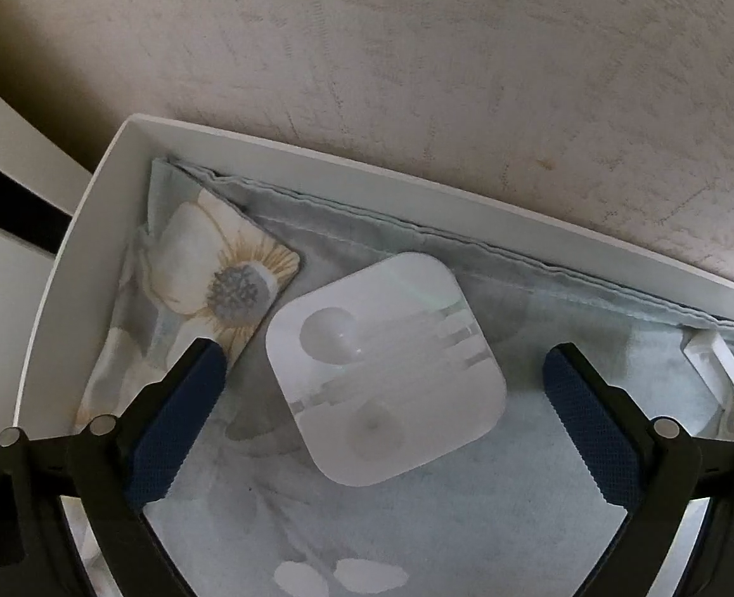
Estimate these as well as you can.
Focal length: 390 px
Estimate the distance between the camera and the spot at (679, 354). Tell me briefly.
Somewhere near 10.5 centimetres.
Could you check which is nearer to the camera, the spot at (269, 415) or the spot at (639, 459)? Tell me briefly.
The spot at (639, 459) is closest.
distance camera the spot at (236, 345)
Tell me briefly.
I'd estimate 12.0 centimetres.
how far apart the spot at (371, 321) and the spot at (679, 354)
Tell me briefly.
About 11.1 centimetres apart.
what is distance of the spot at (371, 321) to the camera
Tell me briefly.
The depth is 10.8 centimetres.
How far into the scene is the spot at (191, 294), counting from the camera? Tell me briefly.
Around 12.3 centimetres.
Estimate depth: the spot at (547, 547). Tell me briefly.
10.3 centimetres, roughly.
